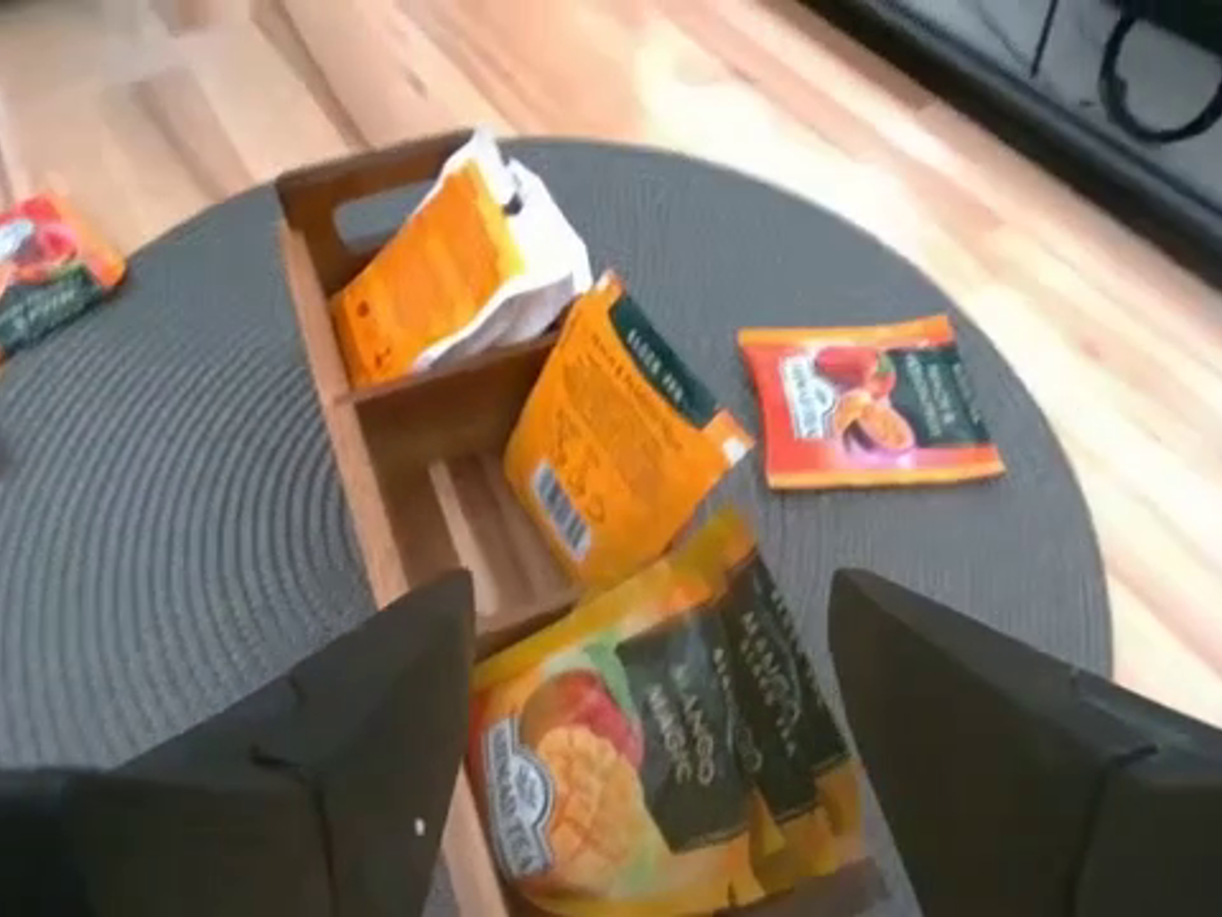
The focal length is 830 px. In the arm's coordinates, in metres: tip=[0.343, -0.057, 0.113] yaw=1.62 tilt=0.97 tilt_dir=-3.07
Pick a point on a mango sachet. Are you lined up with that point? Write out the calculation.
Mango sachet: at (655, 714)
Going straight down, the gripper lands at: (650, 741)
Offset right in the image ~ 0.001 m
Offset up in the image ~ 0.005 m
Image right, in the arm's axes = (cos(yaw), sin(yaw)) = (cos(1.62), sin(1.62)) = (-0.049, 0.999)
Image up, in the arm's axes = (-sin(yaw), cos(yaw)) = (-0.999, -0.049)
Move = offset right * image right + offset up * image up = 0.001 * (-0.049, 0.999) + 0.005 * (-0.999, -0.049) = (-0.005, 0.001) m
Target = tip + move = (0.343, -0.057) + (-0.005, 0.001) = (0.338, -0.056) m
Distance to move = sqrt((-0.005)**2 + 0.001**2) = 0.005 m
Lined up (within 0.02 m)? 0.005 < 0.02, so yes
